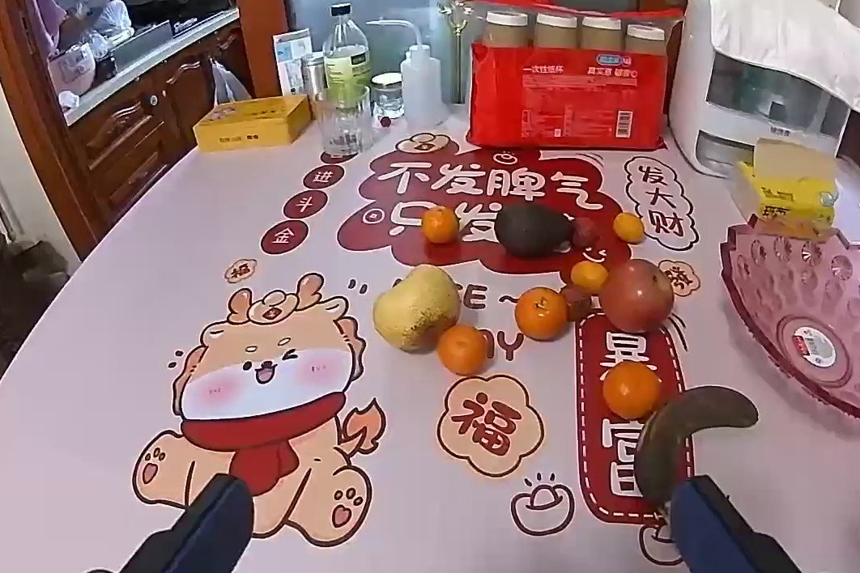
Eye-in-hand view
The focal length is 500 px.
### A person facing toward the camera: which side of the white appliance at <772, 61> is the yellow pear at <411, 313> on for them, right or left?
Right.

### Does the part of the pink scalloped plastic fruit plate at <839, 324> fall inside the left half of the frame?
No.

### If the photo were rotated 180 degrees, would the white appliance at <772, 61> be to the left or right of the yellow pear at <411, 313>?
Left.

### After the wrist spins the camera 180 degrees about its viewing axis, where does the pink scalloped plastic fruit plate at <839, 324> appear, right or left?
Left.

